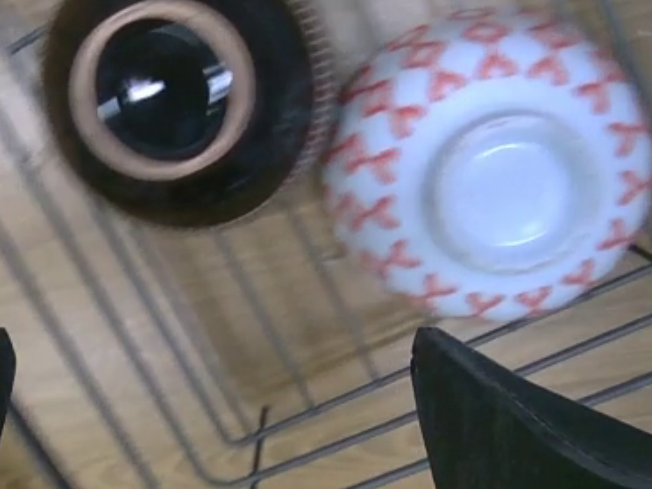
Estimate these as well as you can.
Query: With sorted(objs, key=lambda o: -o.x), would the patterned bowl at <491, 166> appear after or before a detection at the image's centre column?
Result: before
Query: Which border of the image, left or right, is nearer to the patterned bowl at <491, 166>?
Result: right
